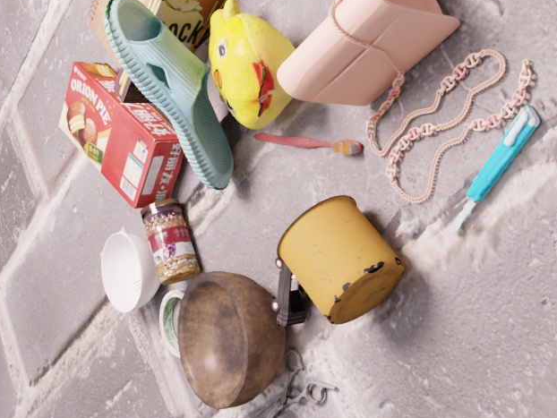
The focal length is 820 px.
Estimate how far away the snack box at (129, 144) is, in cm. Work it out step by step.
Edges: (70, 76), (173, 189)
Real size ≈ 22.0 cm
Size in pixels = sqrt((173 - 70)^2 + (189 - 76)^2) = 153 px
Distance from the camera = focal length * real size / size in pixels = 820 * 22.0 / 153 = 117.9 cm
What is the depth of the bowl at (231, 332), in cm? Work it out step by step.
Edges: (220, 271), (220, 409)
Real size ≈ 16.9 cm
Size in pixels = 409 - 271 = 138 px
Distance from the camera = focal length * real size / size in pixels = 820 * 16.9 / 138 = 100.4 cm
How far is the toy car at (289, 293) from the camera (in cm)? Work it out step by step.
Edges: (285, 262), (282, 326)
Real size ≈ 7.3 cm
Size in pixels = sqrt((285 - 282)^2 + (326 - 262)^2) = 64 px
Distance from the camera = focal length * real size / size in pixels = 820 * 7.3 / 64 = 93.5 cm
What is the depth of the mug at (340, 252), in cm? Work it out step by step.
Edges: (340, 195), (340, 324)
Real size ≈ 13.4 cm
Size in pixels = 324 - 195 = 129 px
Distance from the camera = focal length * real size / size in pixels = 820 * 13.4 / 129 = 85.2 cm
